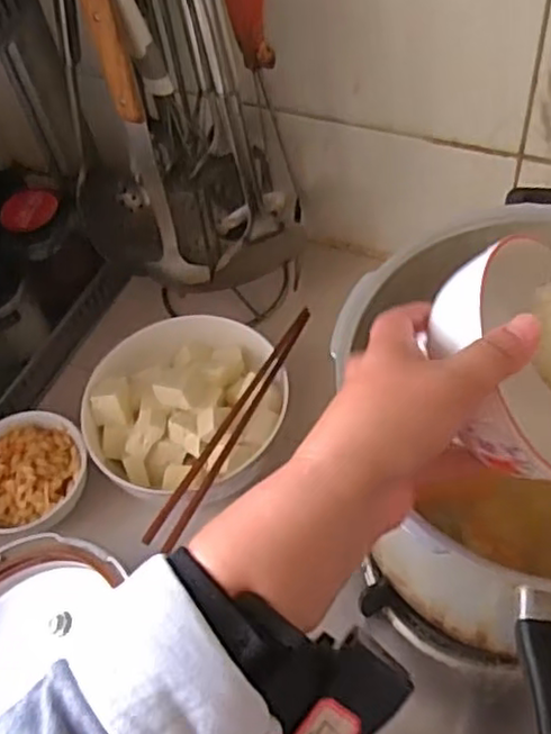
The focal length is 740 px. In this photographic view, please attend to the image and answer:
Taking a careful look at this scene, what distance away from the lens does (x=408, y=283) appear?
473 mm

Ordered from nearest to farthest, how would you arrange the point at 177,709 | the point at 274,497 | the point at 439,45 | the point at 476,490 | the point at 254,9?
the point at 177,709 → the point at 274,497 → the point at 476,490 → the point at 254,9 → the point at 439,45

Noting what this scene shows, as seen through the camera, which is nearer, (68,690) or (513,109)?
(68,690)

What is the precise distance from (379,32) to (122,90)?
227 millimetres

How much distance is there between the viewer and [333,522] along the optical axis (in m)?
0.271

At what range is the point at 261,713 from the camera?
25.4cm

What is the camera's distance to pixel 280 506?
0.268 metres

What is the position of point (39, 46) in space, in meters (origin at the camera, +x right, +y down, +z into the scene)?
(-0.209, -0.285, 0.649)

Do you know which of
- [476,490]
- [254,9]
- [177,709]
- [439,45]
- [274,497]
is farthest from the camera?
[439,45]

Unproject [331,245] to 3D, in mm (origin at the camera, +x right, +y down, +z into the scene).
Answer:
(61, -133, 799)

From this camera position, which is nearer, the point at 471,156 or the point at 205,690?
the point at 205,690

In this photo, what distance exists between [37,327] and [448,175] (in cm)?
42.9

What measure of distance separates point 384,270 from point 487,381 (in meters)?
0.181

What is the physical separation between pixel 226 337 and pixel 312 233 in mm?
184

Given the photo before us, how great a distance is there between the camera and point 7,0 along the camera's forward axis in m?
0.549

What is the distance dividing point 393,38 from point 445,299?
33.3 centimetres

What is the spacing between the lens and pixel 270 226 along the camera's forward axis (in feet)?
2.037

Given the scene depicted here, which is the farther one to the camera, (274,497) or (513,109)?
(513,109)

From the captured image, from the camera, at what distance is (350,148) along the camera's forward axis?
2.298 ft

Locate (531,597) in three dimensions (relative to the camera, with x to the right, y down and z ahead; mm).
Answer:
(123, 110, 357)

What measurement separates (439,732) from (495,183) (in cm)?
51.1

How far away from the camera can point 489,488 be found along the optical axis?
479mm

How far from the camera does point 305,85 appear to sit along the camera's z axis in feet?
2.168
